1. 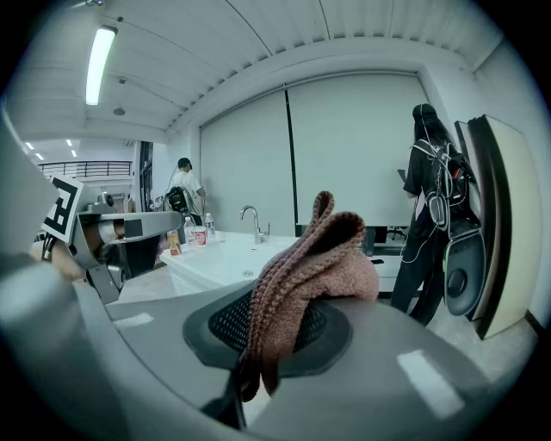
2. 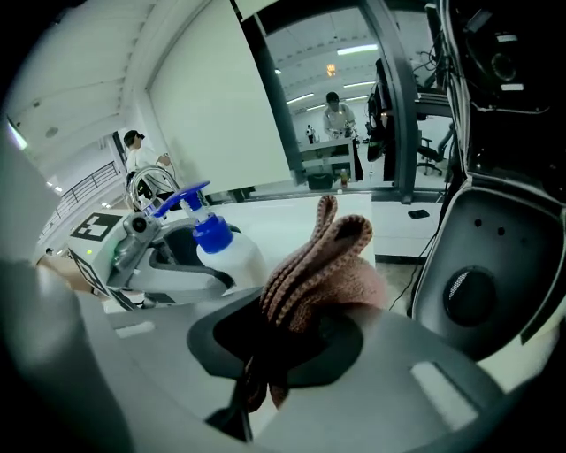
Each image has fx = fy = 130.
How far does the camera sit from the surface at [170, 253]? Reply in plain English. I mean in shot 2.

Estimated at 0.13 meters.

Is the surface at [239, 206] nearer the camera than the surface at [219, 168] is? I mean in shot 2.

yep

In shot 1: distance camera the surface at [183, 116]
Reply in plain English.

Looks like 1.82 meters.

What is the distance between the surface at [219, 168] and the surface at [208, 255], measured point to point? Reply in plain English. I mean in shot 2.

Estimated: 1.38 meters.

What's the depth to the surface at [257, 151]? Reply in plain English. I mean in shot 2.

Approximately 0.98 meters.

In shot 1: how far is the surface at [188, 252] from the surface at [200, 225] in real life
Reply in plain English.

Around 1.01 meters, point to point.

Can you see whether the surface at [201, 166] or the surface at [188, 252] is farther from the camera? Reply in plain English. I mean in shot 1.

The surface at [201, 166] is further.

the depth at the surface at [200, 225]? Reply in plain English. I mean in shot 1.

Its depth is about 1.61 meters.

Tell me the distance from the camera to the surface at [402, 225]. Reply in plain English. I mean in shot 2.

Looks like 0.67 meters.

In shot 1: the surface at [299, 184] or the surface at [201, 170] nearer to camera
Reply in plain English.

The surface at [299, 184] is nearer.

